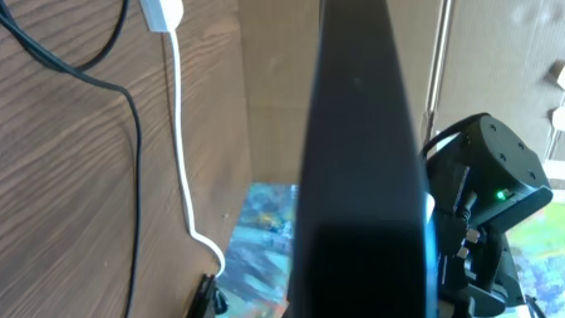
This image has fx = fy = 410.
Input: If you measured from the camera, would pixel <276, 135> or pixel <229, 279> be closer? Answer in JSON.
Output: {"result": "pixel <276, 135>"}
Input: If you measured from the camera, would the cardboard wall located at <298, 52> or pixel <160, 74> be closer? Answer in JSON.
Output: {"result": "pixel <160, 74>"}
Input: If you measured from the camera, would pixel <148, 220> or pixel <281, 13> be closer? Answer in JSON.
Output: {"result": "pixel <148, 220>"}
